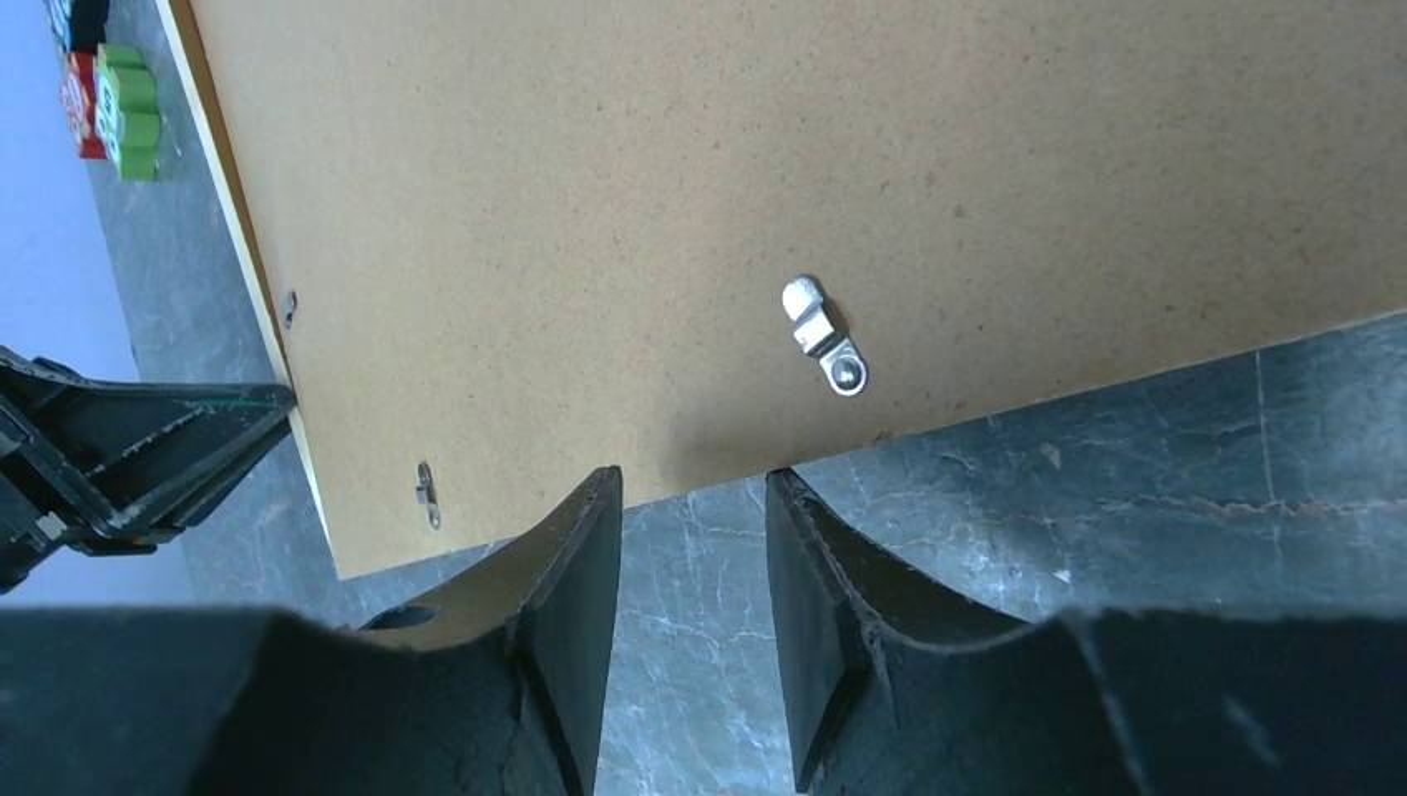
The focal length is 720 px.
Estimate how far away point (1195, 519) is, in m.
0.123
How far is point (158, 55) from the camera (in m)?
0.412
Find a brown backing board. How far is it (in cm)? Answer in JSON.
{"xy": [1077, 186], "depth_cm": 10.9}
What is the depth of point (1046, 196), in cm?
11.2
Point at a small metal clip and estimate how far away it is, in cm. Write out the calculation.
Location: (823, 340)
Endpoints: (788, 282), (856, 394)
Size in pixels = sqrt((856 - 788)^2 + (394 - 282)^2) = 131 px
True size: about 2.6 cm
Depth = focal length * true size / size in pixels = 720 * 2.6 / 131 = 14.3 cm
